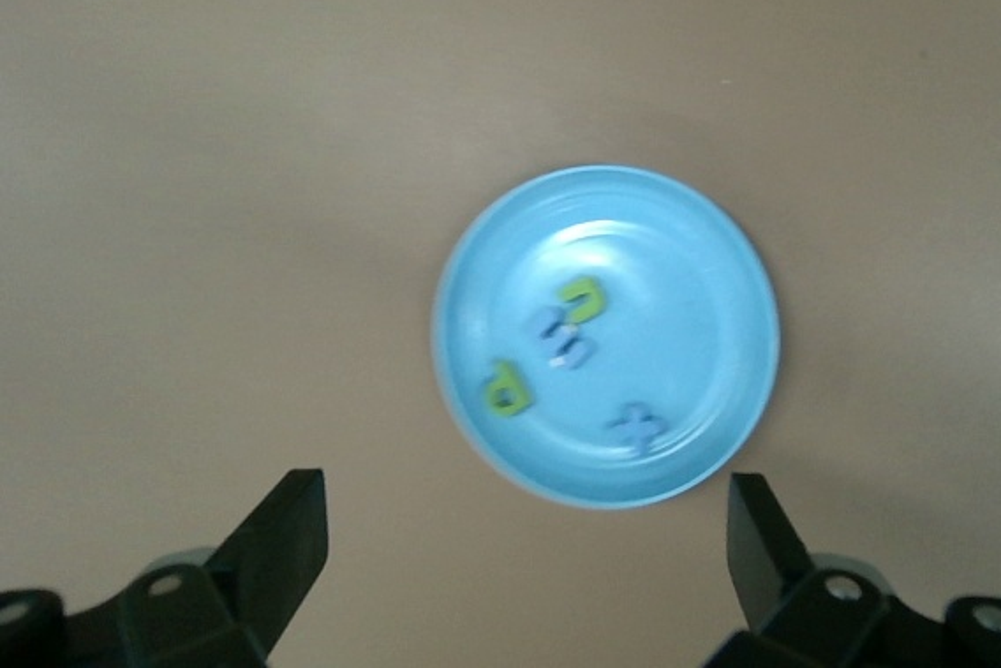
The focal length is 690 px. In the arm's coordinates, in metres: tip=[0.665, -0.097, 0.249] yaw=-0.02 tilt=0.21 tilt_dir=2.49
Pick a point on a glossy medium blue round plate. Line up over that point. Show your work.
Glossy medium blue round plate: pixel (605, 332)
Spot straight below the gripper: (626, 369)
Offset right in the picture: about -0.012 m
Offset up in the picture: about 0.023 m
Picture right, in the arm's axes = (cos(yaw), sin(yaw)) = (cos(-0.02), sin(-0.02)) = (1.000, -0.020)
Picture up, in the arm's axes = (-sin(yaw), cos(yaw)) = (0.020, 1.000)
Move = offset right * picture right + offset up * picture up = -0.012 * (1.000, -0.020) + 0.023 * (0.020, 1.000) = (-0.012, 0.023) m
Target = tip + move = (0.665, -0.097) + (-0.012, 0.023) = (0.653, -0.074) m
Length of the move = sqrt((-0.012)^2 + 0.023^2) = 0.026 m
Lined up before moving (within 0.02 m)? 0.026 >= 0.02, so no
